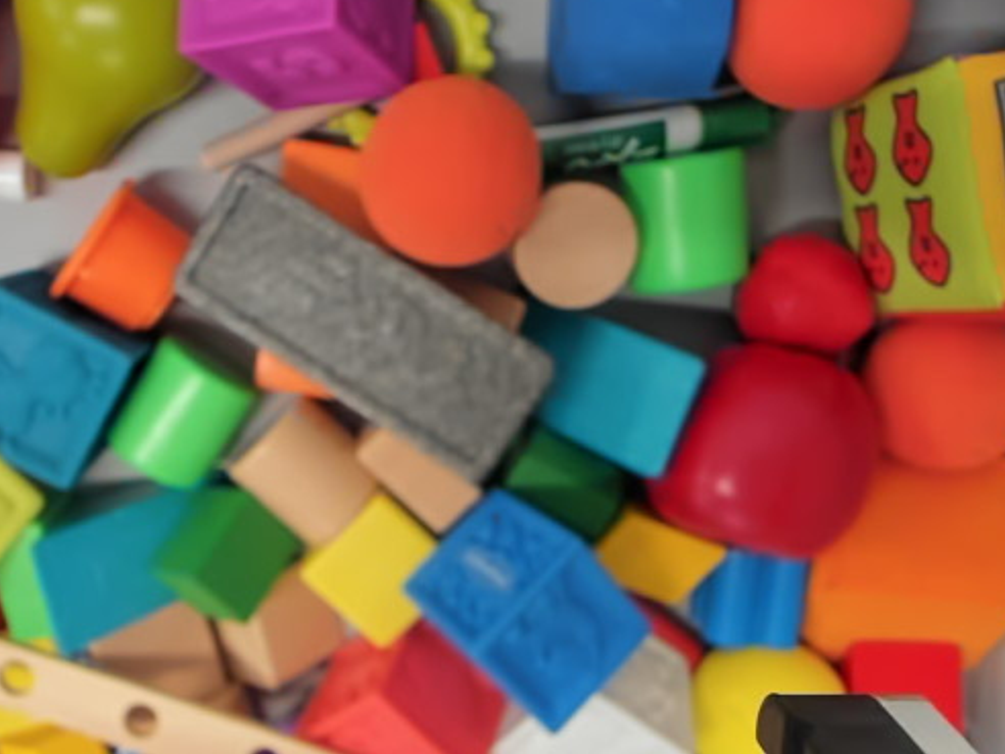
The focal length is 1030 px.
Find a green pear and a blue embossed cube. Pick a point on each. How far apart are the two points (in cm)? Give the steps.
Green pear: at (90, 45), depth ≈ 32.8 cm
Blue embossed cube: at (525, 603), depth ≈ 34.3 cm
Difference across the image ≈ 22.6 cm
Depth difference = 34.3 - 32.8 = 1.5 cm
Total distance = √(difference across the image² + depth difference²) = √(22.6² + 1.5²) = 22.6 cm
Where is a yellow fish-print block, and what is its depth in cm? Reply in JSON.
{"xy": [934, 178], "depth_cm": 32.4}
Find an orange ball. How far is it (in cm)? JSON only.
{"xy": [448, 168], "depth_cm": 32.0}
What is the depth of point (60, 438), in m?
0.363
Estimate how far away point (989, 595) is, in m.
0.379
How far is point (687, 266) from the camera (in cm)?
36.7
